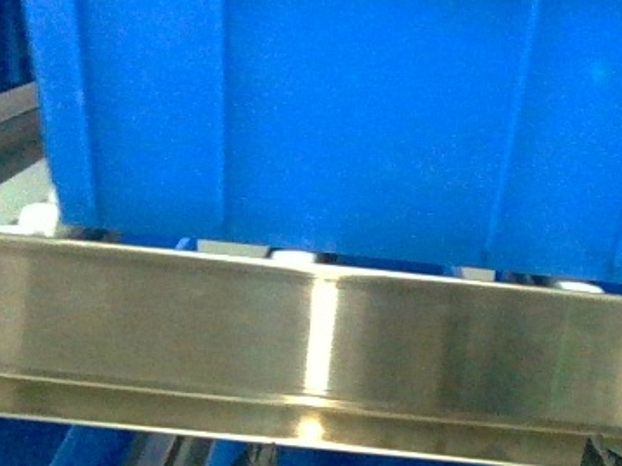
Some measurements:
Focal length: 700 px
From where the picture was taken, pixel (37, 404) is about 13 inches away.
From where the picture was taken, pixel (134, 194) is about 14 inches away.
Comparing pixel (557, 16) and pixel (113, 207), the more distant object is pixel (113, 207).
